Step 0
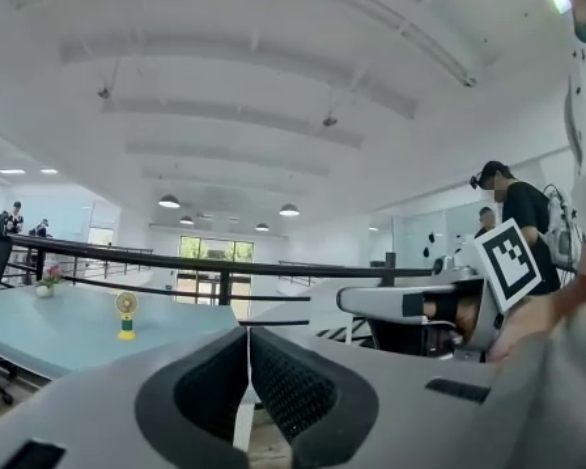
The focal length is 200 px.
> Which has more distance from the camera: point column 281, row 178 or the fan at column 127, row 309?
point column 281, row 178
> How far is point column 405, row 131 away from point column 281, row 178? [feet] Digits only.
10.2
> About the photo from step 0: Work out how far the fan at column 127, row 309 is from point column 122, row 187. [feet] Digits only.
15.7
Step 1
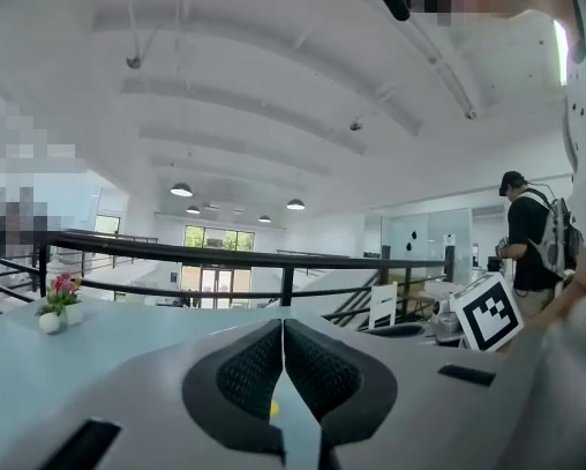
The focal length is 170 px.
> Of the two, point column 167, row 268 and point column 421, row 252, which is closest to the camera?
point column 421, row 252
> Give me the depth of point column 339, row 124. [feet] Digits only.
9.9
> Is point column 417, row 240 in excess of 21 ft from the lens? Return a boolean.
False
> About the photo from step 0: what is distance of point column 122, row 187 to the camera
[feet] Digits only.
11.4
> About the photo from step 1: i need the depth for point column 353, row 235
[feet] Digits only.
14.3
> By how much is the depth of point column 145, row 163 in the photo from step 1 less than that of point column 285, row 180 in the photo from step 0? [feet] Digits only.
6.2
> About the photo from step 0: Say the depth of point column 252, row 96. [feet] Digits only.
8.8
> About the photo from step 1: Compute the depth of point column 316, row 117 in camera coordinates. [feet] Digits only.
9.7
